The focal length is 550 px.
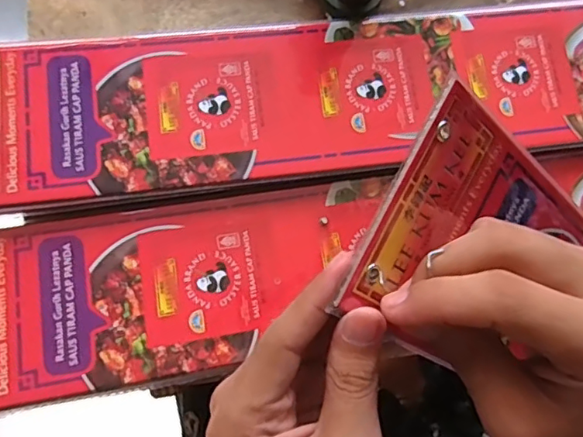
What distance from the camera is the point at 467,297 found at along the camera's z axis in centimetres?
19.1

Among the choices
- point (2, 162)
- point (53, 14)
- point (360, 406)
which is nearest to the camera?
point (360, 406)

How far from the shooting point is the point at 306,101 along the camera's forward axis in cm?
37.6

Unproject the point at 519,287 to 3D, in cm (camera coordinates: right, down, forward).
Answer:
(7.9, 2.3, 18.6)

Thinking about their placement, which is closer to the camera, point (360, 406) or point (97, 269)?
point (360, 406)

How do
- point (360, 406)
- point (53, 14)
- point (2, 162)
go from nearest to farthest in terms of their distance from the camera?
point (360, 406) → point (2, 162) → point (53, 14)

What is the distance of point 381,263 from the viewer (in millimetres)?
226

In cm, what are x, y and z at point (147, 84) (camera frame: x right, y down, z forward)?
(-9.7, -9.3, 37.3)

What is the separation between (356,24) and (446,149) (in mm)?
194

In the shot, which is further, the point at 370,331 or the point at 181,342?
the point at 181,342

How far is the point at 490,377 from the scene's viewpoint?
21.0 cm

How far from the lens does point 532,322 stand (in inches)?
7.21

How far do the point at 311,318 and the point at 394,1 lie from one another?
0.994 ft

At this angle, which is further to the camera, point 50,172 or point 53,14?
point 53,14

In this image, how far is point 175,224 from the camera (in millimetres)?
372

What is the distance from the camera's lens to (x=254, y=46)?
1.241ft

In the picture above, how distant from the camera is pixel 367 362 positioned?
21.9 cm

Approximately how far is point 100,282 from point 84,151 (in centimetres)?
8.5

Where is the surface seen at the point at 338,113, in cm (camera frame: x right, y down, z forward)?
(3.4, -7.5, 37.7)

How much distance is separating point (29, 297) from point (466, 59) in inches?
13.30

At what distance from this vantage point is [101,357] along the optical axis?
35.8 cm

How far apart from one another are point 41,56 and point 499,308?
0.333 metres

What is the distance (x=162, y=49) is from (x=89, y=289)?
166 mm
